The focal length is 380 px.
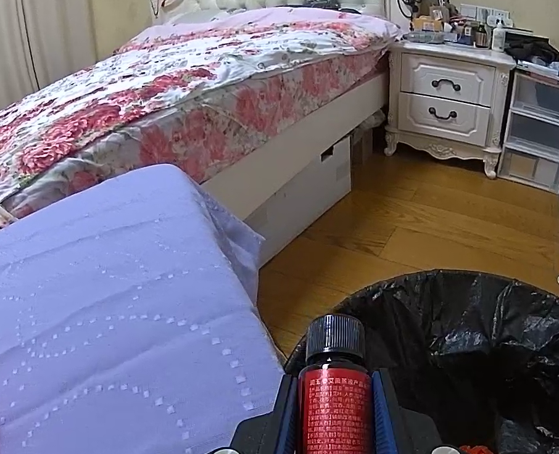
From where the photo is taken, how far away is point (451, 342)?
0.887ft

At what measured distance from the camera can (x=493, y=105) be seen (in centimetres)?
134.3

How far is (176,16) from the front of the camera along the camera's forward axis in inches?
86.32

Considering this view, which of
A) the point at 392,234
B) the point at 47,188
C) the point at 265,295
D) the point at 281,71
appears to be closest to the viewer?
the point at 47,188

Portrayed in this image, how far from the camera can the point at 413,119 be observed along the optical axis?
1.576m

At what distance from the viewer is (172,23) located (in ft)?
6.891

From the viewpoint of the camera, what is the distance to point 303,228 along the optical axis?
4.282ft

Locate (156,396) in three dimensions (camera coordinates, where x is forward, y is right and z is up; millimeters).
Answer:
(149, -57, -72)

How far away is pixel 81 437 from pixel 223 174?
763 millimetres

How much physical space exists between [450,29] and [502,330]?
1.719 m

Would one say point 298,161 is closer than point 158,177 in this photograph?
No

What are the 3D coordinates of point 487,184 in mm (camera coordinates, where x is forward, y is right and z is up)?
(1473, 893, 215)

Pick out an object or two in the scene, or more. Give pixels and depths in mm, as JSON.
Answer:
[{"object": "floral cover", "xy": [181, 100], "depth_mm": 717}, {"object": "white nightstand", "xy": [446, 100], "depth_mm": 1440}, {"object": "black cap", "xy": [335, 337], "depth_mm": 112}, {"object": "purple table", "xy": [82, 322], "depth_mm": 195}]

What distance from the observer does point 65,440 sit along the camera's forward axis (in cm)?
13.3

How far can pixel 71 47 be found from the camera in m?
2.450

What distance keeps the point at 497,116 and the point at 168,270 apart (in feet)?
5.163

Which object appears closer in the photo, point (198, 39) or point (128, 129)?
point (128, 129)

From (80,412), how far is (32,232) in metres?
0.228
